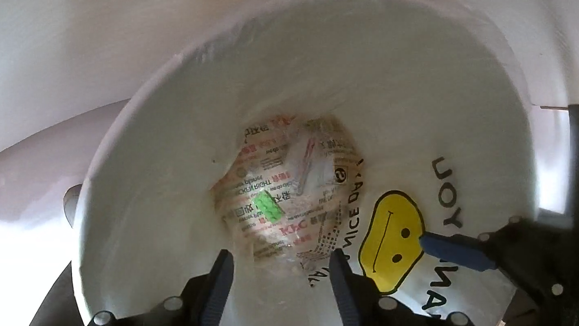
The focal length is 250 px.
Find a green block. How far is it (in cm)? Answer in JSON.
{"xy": [267, 207], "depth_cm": 35.4}
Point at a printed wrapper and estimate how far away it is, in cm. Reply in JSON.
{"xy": [289, 185], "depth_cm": 35.4}
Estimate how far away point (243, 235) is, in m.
0.341
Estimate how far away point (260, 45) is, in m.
0.067
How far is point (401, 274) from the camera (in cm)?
21.6
